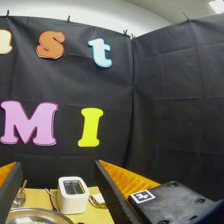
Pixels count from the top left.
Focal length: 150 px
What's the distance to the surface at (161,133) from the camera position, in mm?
Roughly 1066 millimeters
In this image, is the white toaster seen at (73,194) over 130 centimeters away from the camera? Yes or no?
No
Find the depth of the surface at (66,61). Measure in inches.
Roughly 37.6 inches
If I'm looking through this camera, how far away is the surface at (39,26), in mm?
Roughly 845 millimeters
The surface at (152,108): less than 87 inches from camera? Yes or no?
Yes
